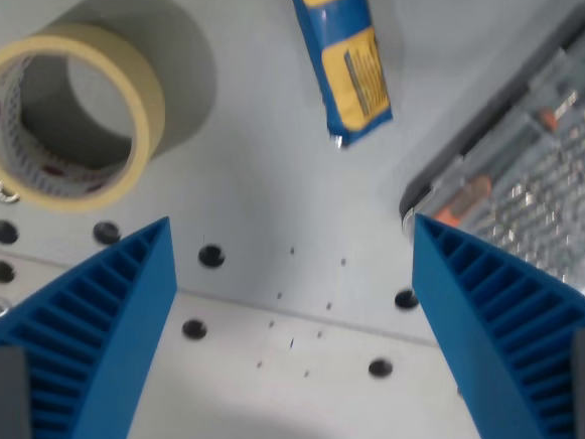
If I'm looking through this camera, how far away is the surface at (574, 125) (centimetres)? ~35.9 centimetres
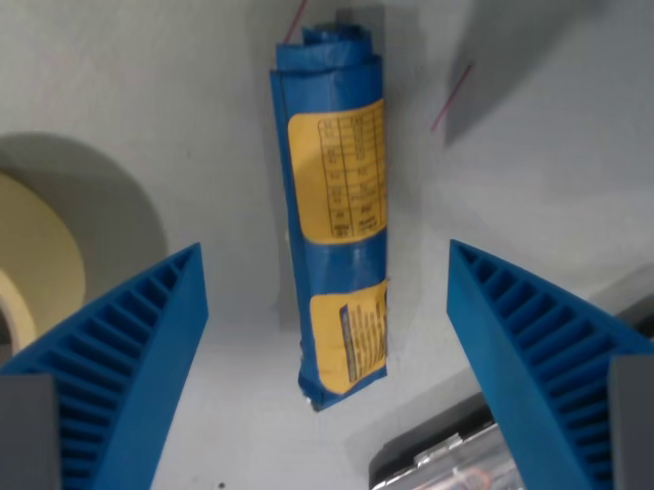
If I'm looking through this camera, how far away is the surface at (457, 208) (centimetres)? ~25.5 centimetres
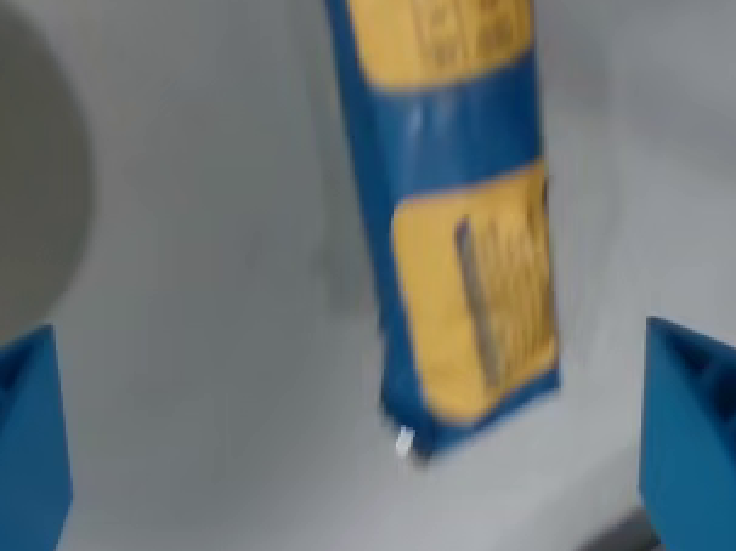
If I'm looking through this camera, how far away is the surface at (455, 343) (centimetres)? ~29.4 centimetres
